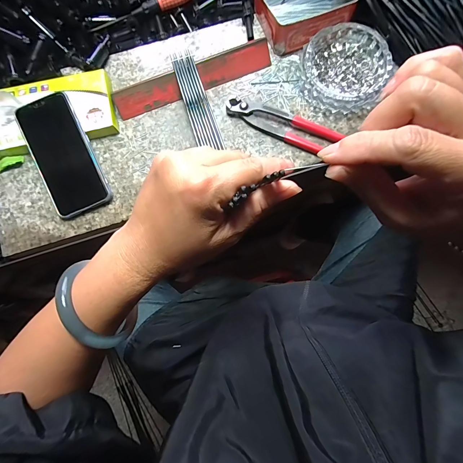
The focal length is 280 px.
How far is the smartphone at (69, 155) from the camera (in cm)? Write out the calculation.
Edge pixels: (39, 99), (87, 211)
Physical size across the line of sight ≈ 16.3 cm
Size in the image = √((87 − 39)² + (211 − 99)²) = 122 px
Distance from the camera = focal length × physical size / size in the image = 280 × 16.3 / 122 = 37.4 cm
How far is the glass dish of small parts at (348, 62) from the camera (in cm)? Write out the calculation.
Edge pixels: (301, 68), (397, 67)
Physical size across the line of sight ≈ 13.3 cm
Size in the image = √((397 − 301)² + (68 − 67)²) = 96 px
Distance from the camera = focal length × physical size / size in the image = 280 × 13.3 / 96 = 38.8 cm
